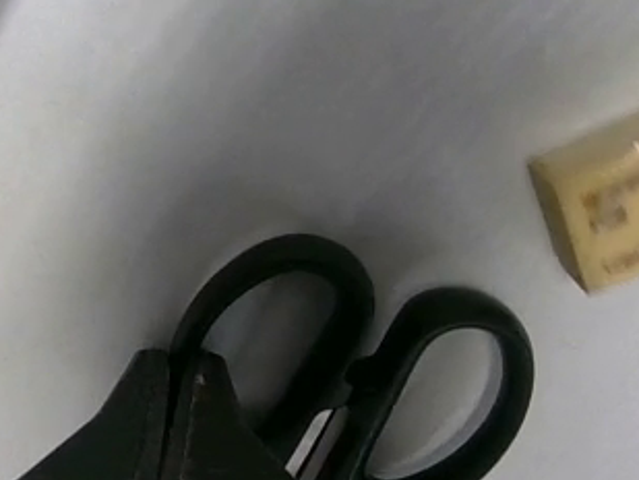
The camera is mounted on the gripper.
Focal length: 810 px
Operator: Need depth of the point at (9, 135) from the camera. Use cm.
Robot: 12.3 cm or so.
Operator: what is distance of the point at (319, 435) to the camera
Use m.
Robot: 0.153 m.
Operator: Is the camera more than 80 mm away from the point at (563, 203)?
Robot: Yes
